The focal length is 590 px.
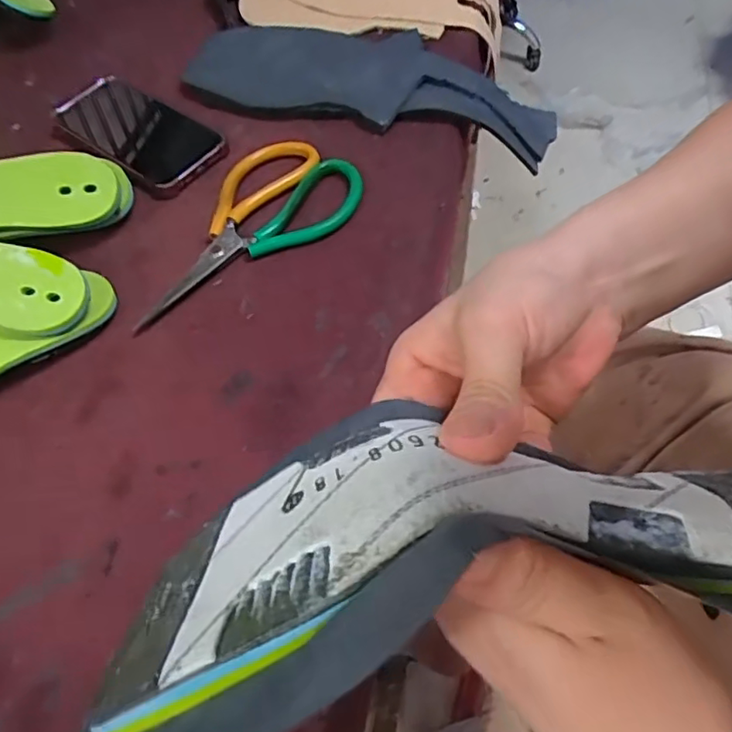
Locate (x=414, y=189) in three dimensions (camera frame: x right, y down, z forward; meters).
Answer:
(0.037, -0.136, 0.452)

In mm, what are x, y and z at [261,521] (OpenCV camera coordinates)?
(-33, 48, 183)

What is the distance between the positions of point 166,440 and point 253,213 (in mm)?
181

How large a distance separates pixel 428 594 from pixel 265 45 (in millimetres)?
536

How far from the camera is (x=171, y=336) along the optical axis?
0.392 metres

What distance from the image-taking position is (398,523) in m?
0.144

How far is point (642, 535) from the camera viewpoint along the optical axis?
17.3 centimetres

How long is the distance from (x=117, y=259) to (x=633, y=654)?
40.1 cm

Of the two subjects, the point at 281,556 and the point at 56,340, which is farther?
the point at 56,340

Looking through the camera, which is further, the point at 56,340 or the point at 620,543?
the point at 56,340

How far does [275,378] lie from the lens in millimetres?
371

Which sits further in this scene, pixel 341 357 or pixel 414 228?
pixel 414 228

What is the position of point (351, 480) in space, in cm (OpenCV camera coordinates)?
(-0.4, 3.4, 17.3)

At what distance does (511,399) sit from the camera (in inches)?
7.50

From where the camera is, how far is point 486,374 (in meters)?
0.197

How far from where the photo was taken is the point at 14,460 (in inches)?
13.81

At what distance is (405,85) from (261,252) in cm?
19.7

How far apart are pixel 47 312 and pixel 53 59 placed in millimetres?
305

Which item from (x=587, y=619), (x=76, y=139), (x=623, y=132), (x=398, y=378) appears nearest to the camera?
(x=587, y=619)

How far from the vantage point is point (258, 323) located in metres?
0.391

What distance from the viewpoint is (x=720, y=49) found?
1.542 metres

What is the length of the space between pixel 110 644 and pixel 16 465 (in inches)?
4.92

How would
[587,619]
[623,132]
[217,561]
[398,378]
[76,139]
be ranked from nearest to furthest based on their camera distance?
[587,619], [217,561], [398,378], [76,139], [623,132]
